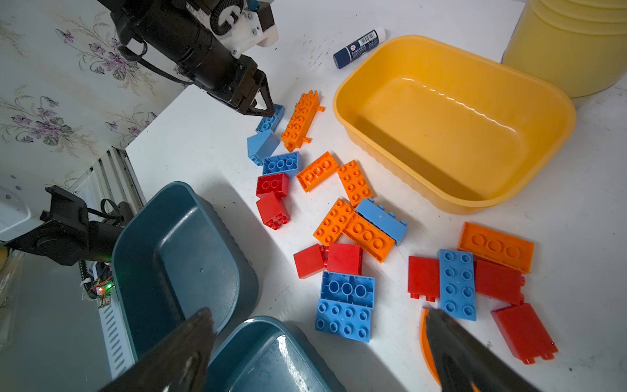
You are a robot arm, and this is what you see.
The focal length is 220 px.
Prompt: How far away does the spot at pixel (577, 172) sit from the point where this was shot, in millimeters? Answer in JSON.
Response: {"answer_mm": 249}

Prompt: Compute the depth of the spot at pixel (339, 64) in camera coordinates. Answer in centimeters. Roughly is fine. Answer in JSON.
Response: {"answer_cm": 41}

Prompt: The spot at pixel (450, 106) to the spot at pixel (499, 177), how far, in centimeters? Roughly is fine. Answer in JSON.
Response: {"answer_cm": 12}

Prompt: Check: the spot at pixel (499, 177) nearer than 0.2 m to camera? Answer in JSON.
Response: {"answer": false}

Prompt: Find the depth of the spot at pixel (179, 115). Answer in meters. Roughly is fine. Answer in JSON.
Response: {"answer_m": 0.54}

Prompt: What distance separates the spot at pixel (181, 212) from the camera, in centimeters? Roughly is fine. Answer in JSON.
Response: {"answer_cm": 40}

